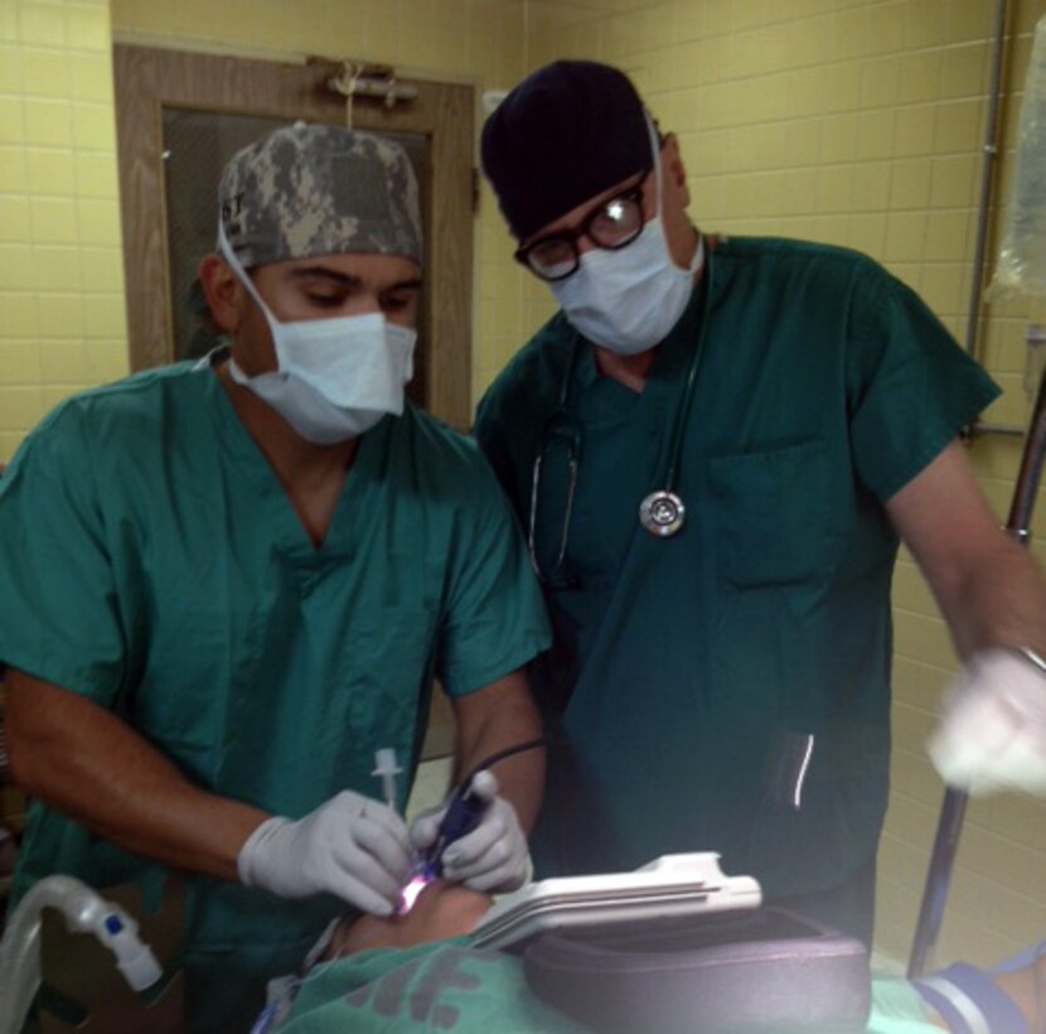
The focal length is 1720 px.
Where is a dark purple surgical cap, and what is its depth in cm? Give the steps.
Location: (563, 141)
Edges: (498, 198), (630, 82)
Span in pixels = √((630 - 498)² + (198 - 82)²) = 176 px
Actual span ≈ 17.9 cm
Distance from the camera = focal length · actual span / span in pixels = 1720 · 17.9 / 176 = 174.9 cm
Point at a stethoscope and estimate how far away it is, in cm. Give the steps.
Location: (567, 431)
Edges: (542, 580), (711, 247)
Span in pixels = √((711 - 542)² + (580 - 247)²) = 373 px
Actual span ≈ 40.1 cm
Distance from the camera = focal length · actual span / span in pixels = 1720 · 40.1 / 373 = 184.9 cm
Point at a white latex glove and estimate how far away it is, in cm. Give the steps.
Location: (332, 854)
Edges: (238, 856), (408, 853)
Span in pixels = √((408 - 238)² + (856 - 853)²) = 170 px
Actual span ≈ 15.5 cm
Distance from the camera = focal length · actual span / span in pixels = 1720 · 15.5 / 170 = 156.8 cm
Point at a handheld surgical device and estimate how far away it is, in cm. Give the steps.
Location: (455, 824)
Edges: (398, 913), (533, 739)
Span in pixels = √((533 - 398)² + (913 - 739)²) = 220 px
Actual span ≈ 20.6 cm
Distance from the camera = focal length · actual span / span in pixels = 1720 · 20.6 / 220 = 161.1 cm
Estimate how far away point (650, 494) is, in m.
1.851
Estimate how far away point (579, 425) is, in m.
1.910
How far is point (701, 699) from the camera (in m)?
1.858
